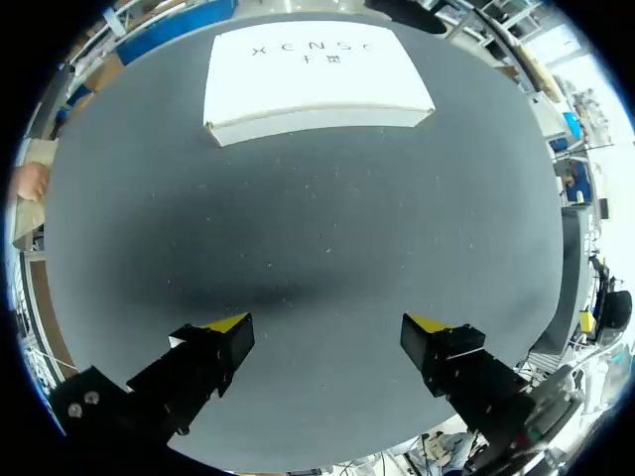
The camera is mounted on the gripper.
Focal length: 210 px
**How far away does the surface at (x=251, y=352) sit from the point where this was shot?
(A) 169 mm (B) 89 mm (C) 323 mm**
A

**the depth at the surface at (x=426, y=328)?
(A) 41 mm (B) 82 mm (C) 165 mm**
B

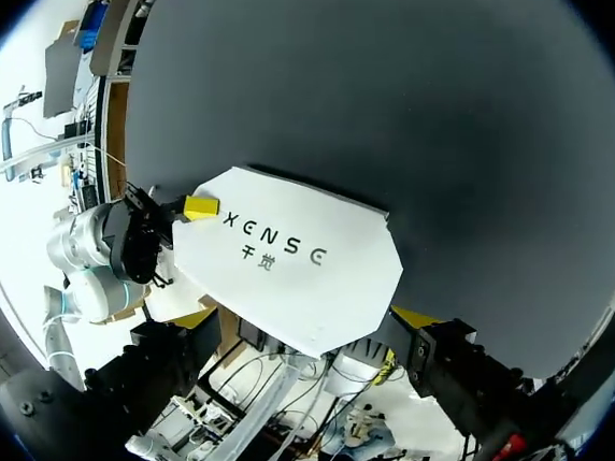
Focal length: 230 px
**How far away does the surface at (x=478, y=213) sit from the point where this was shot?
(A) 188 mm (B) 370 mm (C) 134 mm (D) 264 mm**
A

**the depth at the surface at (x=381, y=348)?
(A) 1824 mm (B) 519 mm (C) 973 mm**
C

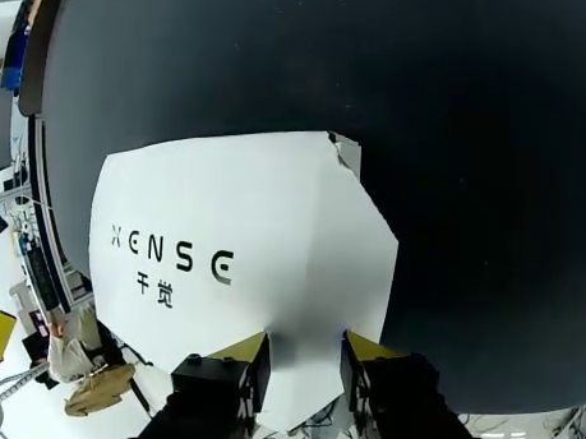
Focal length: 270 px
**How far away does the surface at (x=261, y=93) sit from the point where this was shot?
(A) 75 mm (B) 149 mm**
B

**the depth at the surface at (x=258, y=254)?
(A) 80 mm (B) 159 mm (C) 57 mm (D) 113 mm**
D

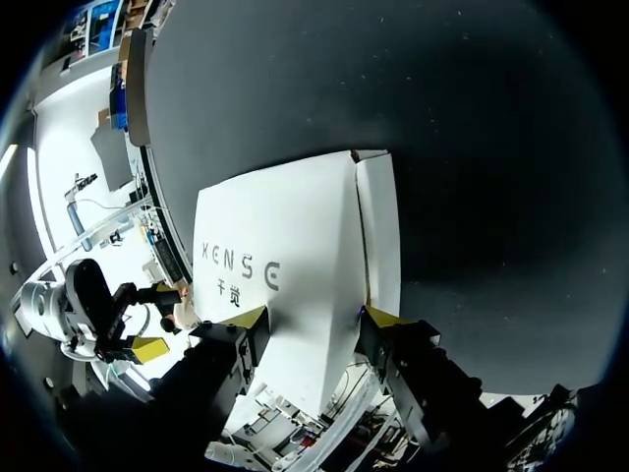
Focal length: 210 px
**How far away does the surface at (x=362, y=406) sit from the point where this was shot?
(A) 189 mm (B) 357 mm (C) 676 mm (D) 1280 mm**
C

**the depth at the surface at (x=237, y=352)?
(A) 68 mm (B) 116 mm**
A

